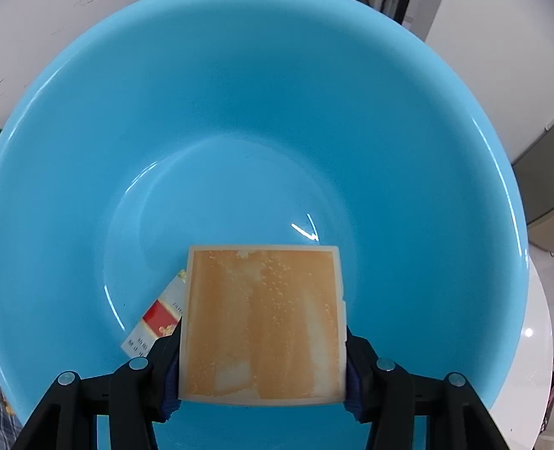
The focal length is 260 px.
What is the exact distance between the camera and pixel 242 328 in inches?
3.14

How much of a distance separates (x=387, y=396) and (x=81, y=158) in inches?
7.31

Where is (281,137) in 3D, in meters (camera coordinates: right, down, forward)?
(0.004, -0.057, 0.162)

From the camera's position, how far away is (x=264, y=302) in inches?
3.31

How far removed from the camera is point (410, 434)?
0.132 feet

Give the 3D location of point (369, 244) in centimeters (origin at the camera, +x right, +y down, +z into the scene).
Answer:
(5.6, 1.1, 15.0)

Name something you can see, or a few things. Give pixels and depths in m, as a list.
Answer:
- blue basin (251, 105): 0.149 m
- red-and-white pack (157, 319): 0.130 m
- tan sponge (262, 324): 0.081 m

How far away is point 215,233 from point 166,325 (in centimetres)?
6.7

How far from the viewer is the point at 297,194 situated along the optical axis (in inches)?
6.62

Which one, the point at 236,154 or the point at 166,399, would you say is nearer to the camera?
the point at 166,399

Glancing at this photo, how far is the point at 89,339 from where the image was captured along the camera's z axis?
5.01 inches

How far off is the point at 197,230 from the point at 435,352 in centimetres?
15.9

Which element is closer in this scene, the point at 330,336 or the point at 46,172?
the point at 330,336

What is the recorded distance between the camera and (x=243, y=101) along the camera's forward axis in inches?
5.80

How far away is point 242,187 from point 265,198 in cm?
1.6

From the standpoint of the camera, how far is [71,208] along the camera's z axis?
5.03 inches

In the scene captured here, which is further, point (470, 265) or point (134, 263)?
point (134, 263)

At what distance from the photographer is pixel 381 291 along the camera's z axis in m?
0.14
